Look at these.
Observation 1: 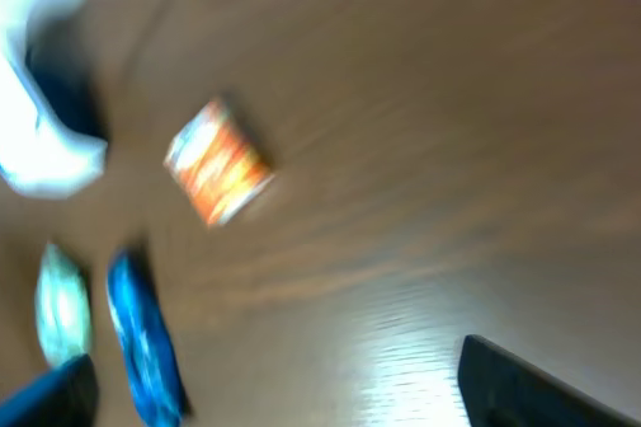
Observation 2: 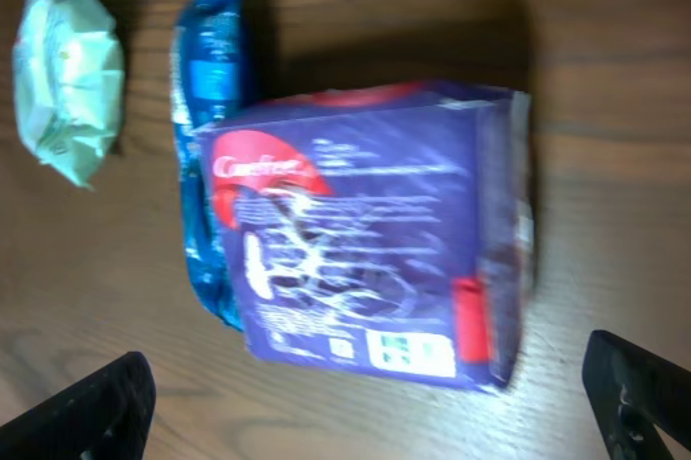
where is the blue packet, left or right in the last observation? Left
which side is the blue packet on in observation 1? Left
